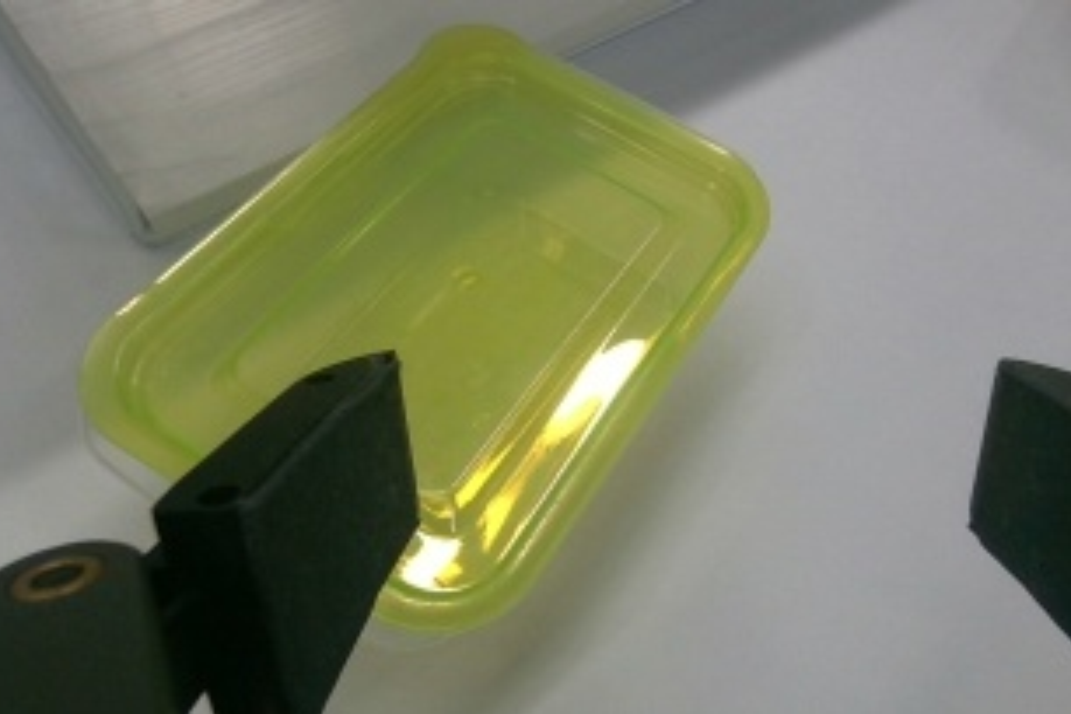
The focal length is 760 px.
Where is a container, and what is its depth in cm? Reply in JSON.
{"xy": [446, 334], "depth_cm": 23.0}
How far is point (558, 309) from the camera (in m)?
0.239
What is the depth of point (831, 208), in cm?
27.6
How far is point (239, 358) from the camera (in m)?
0.179
